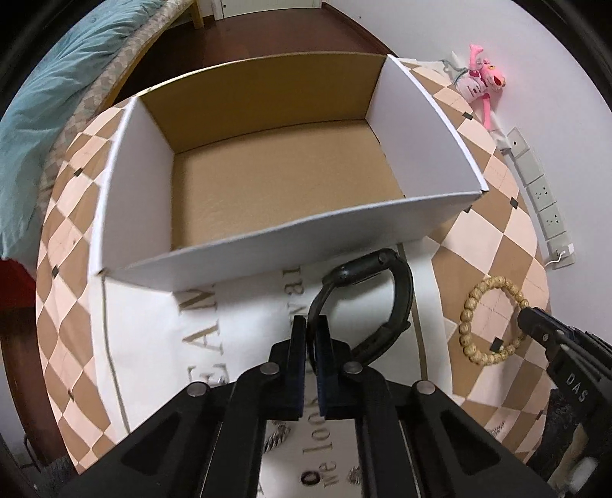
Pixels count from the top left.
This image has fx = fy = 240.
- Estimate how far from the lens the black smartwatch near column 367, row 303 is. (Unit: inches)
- 5.6 inches
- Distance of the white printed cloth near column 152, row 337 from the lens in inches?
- 5.0 inches
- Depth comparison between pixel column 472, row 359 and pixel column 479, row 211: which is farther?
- pixel column 479, row 211
